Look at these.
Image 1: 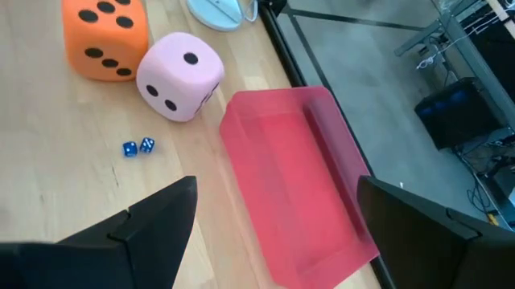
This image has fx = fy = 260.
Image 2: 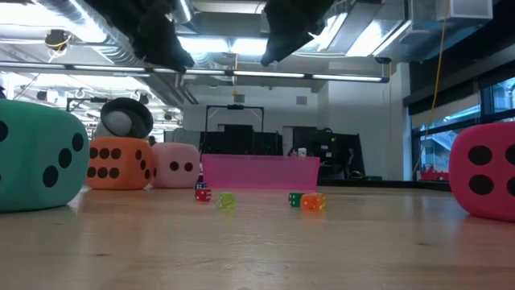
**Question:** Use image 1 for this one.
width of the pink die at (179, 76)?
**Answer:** 8.1 cm

